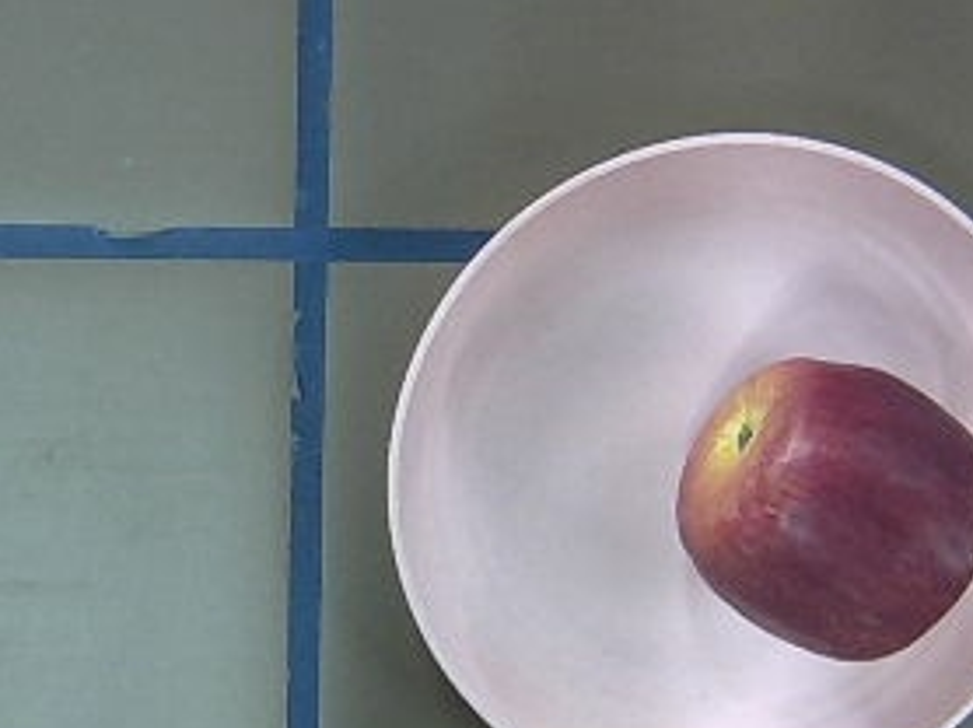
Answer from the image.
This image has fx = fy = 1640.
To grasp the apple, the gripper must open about 80 millimetres.
